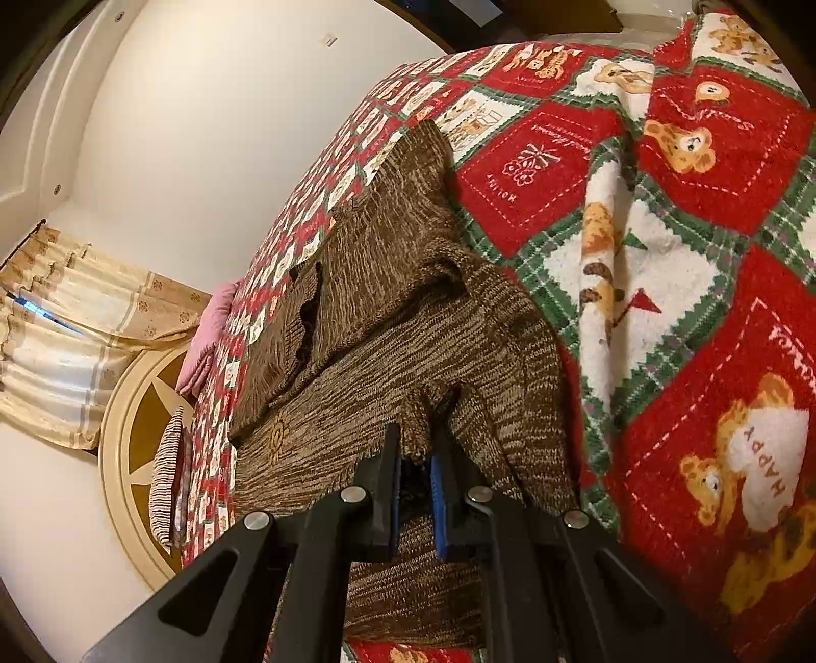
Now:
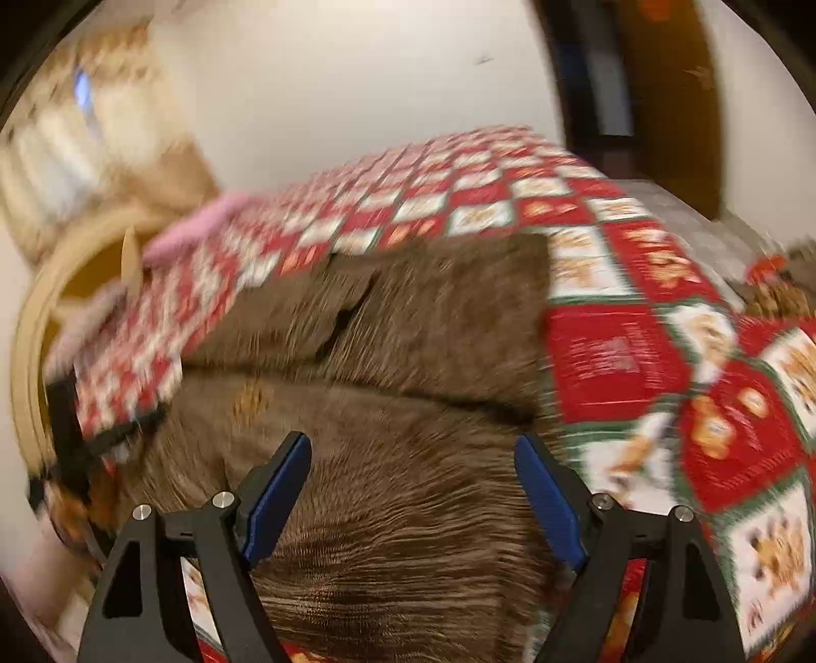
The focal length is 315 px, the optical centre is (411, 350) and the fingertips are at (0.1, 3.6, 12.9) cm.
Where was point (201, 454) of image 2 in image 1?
[263, 500]
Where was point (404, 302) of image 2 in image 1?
[344, 265]
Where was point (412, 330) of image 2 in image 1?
[354, 280]
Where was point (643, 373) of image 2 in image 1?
[569, 154]
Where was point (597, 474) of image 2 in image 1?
[574, 282]
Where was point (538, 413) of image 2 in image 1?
[472, 267]
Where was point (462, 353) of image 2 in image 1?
[391, 266]
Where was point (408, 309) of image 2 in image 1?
[347, 267]
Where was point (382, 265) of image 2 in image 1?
[324, 251]
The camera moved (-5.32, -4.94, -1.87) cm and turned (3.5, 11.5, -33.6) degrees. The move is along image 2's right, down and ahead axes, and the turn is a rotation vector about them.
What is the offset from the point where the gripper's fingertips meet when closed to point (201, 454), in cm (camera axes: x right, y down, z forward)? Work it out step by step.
Same point in image 1: (263, 500)
Lens distortion: large, but it has little effect on this depth
With the camera's turn undone = (263, 500) rotated by (-3.5, -11.5, 33.6) degrees = (95, 401)
Shift in x = 95 - 201 = -106 px
Pixels from centre = 95 - 411 = -316 px
Depth = (focal length * move right - pixels from centre * move ahead) / shift = (315 * (-5.32) - (-316) * (-1.87)) / (-106) = (-1675.8 - 590.92) / (-106) = -2266.72 / (-106) = 21.4 cm
Right of the camera: about -18.0 cm
Down from the camera: about 8.8 cm
Offset = (right, down, depth) - fingertips = (-18.0, 8.8, 21.4) - (0.1, 3.6, 12.9) = (-18.1, 5.2, 8.5) cm
Is that point where the fingertips would close? no
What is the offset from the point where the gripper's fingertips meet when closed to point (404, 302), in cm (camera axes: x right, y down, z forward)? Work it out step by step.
Same point in image 1: (344, 265)
Lens distortion: small
With the camera's turn undone = (344, 265) rotated by (-3.5, -11.5, 33.6) degrees = (336, 239)
Shift in x = 336 - 404 = -68 px
Pixels from centre = 336 - 411 = -75 px
Depth = (focal length * move right - pixels from centre * move ahead) / shift = (315 * (-5.32) - (-75) * (-1.87)) / (-68) = (-1675.8 - 140.25) / (-68) = -1816.05 / (-68) = 26.7 cm
Right of the camera = (x - centre x) * depth / focal length = (404 - 411) * 26.7 / 315 = -0.6 cm
Down from the camera = (y - centre y) * depth / focal length = (302 - 350) * 26.7 / 315 = -4.1 cm
Offset = (right, down, depth) - fingertips = (-0.6, -4.1, 26.7) - (0.1, 3.6, 12.9) = (-0.7, -7.7, 13.8) cm
Is that point where the fingertips would close? no
